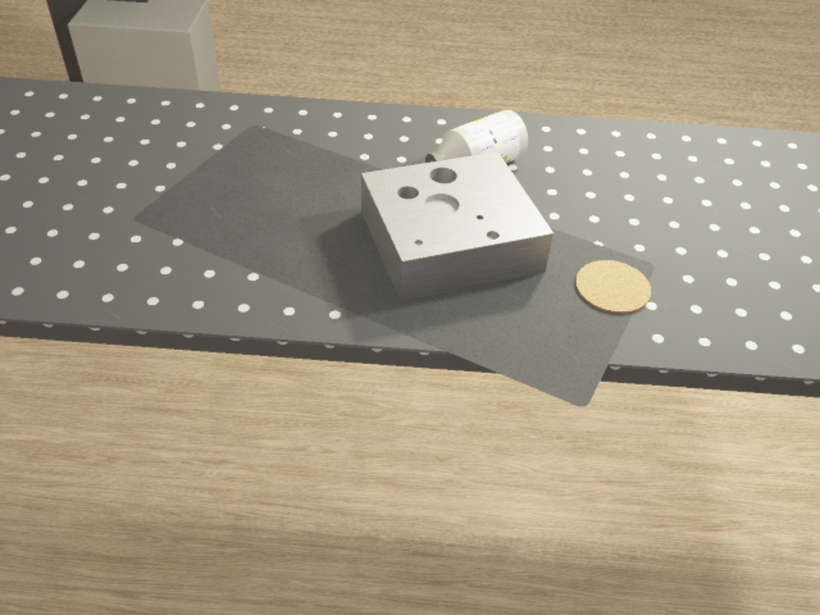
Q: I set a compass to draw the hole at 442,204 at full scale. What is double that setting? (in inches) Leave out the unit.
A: 1.6
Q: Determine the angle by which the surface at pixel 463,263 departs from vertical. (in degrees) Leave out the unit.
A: 0
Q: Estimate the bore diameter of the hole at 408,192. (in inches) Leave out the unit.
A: 1.0
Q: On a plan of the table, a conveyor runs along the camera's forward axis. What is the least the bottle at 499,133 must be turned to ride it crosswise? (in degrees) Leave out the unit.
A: 35
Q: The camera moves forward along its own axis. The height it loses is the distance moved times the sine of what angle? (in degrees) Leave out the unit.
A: 45
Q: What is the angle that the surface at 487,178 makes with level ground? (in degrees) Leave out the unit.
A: 0
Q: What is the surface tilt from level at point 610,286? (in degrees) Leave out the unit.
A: 0
